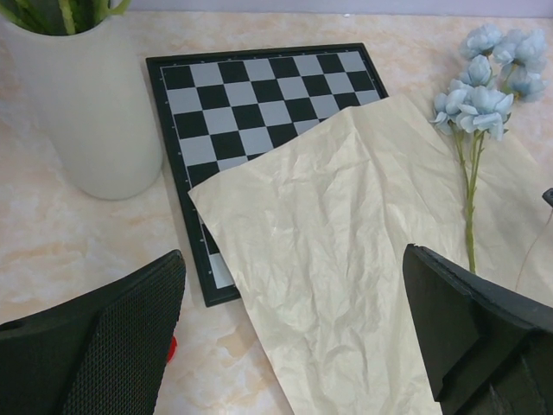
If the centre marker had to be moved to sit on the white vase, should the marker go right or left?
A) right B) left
B
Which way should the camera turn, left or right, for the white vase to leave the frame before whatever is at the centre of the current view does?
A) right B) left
A
